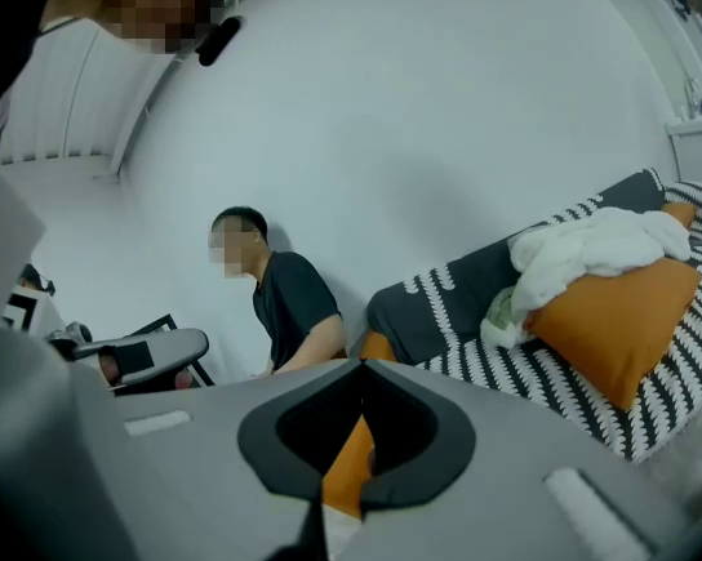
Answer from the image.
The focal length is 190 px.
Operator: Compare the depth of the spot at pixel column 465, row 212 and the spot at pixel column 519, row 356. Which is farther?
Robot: The spot at pixel column 465, row 212
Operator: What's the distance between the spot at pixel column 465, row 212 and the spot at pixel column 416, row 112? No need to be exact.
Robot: 398mm
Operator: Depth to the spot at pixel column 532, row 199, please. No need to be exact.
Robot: 505mm
